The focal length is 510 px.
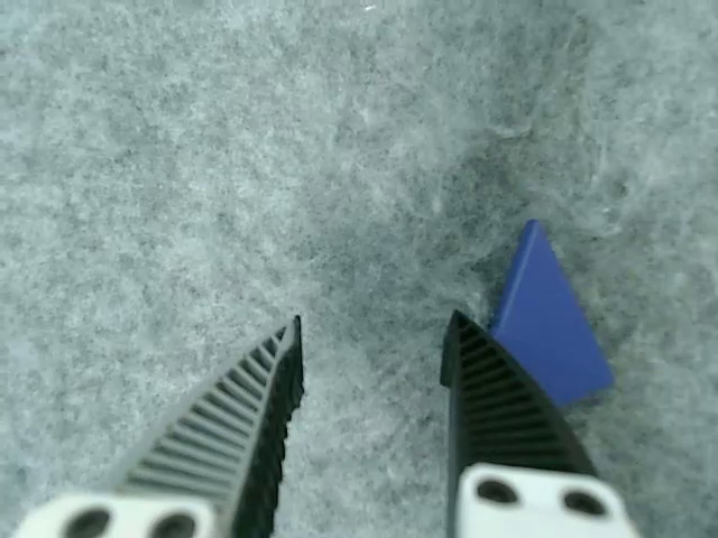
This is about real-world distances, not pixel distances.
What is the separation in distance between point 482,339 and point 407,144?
0.193ft

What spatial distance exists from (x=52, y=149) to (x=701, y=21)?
18.6 cm

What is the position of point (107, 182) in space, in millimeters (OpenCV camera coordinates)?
(-72, -26, 146)

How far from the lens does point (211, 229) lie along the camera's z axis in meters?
0.15

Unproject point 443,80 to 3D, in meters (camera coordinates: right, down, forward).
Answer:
(0.024, -0.053, 0.141)

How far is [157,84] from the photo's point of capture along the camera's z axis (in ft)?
0.47

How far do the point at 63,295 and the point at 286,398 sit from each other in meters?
0.08

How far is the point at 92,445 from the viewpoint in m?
0.15

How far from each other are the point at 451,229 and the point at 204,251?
0.07 metres

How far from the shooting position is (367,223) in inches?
5.65

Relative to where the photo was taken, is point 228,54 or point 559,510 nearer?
point 559,510

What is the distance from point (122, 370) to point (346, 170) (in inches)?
3.43

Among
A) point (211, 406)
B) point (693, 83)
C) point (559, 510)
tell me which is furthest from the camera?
point (693, 83)

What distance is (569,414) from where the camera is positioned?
0.14m

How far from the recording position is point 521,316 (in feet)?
0.44

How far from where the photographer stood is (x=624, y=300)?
5.60 inches

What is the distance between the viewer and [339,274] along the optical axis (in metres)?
0.14

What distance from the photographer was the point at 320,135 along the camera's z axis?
143 mm

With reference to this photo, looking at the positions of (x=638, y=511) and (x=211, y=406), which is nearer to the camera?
(x=211, y=406)

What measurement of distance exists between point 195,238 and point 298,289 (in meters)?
0.03

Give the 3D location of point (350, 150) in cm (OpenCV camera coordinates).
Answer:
(-0.2, -3.4, 14.3)

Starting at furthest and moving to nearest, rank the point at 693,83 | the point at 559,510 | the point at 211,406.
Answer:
1. the point at 693,83
2. the point at 211,406
3. the point at 559,510

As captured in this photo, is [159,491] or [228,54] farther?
[228,54]
